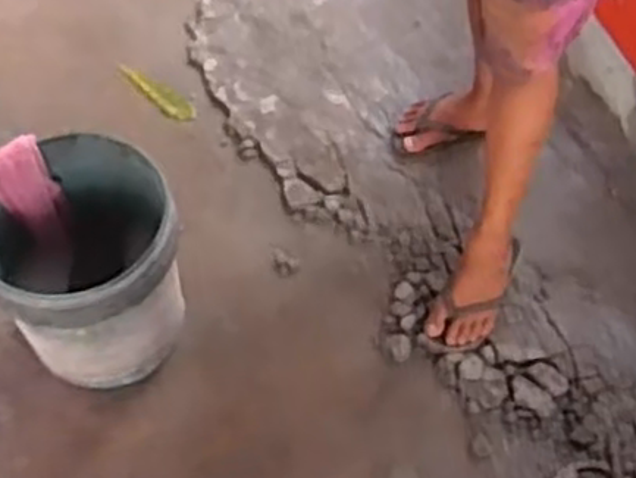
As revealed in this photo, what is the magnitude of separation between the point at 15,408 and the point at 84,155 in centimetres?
44.8

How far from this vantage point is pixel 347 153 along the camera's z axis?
2031mm

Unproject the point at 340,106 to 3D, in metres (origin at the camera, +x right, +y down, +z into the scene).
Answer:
(0.045, -0.271, 2.074)

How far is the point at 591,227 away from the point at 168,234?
87.1 cm

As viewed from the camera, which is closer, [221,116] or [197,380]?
[197,380]

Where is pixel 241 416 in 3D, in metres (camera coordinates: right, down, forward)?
(-0.128, 0.299, 1.711)

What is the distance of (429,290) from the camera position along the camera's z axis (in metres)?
1.841

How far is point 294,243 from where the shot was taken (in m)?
1.931

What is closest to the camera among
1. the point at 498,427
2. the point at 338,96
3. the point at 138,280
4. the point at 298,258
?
the point at 138,280

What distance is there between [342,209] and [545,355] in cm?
47.9

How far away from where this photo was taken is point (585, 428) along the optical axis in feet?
5.594

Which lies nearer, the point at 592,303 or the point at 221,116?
the point at 592,303

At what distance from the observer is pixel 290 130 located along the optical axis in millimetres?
2050

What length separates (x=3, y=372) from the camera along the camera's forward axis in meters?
1.767

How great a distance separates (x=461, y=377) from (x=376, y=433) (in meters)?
0.187

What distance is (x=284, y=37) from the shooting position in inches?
88.19

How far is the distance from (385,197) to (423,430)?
0.497 m

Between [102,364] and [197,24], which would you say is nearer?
[102,364]

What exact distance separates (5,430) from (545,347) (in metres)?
0.934

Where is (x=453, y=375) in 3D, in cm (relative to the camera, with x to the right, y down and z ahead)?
(23.5, 23.8, 175.7)

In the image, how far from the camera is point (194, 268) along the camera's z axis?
1913 mm

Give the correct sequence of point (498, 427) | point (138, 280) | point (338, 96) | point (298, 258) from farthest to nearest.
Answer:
1. point (338, 96)
2. point (298, 258)
3. point (498, 427)
4. point (138, 280)

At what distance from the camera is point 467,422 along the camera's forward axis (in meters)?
1.710
